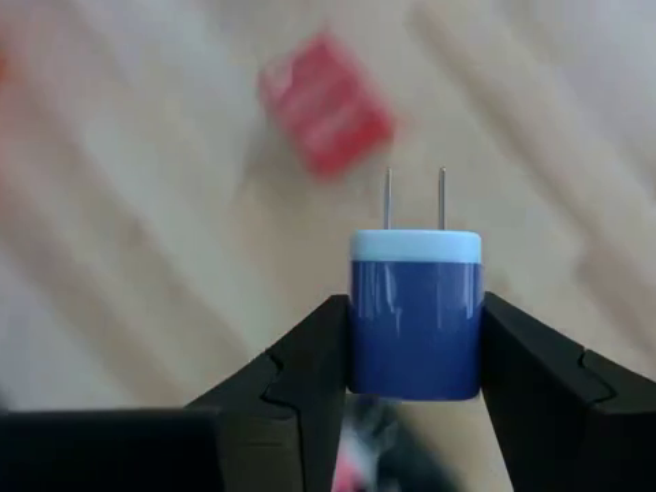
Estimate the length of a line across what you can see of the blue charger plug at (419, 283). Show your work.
Actual size: about 2.9 cm
Endpoints: (350, 283), (481, 284)
Size in pixels = sqrt((481 - 350)^2 + (284 - 283)^2) = 131 px
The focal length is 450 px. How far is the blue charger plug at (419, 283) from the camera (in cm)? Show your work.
Distance = focal length * actual size / size in pixels = 450 * 2.9 / 131 = 10.0 cm
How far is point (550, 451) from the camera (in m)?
0.068
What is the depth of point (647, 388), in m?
0.061
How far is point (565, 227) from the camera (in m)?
0.238
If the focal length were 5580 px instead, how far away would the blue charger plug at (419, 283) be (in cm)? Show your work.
Distance = focal length * actual size / size in pixels = 5580 * 2.9 / 131 = 123.5 cm
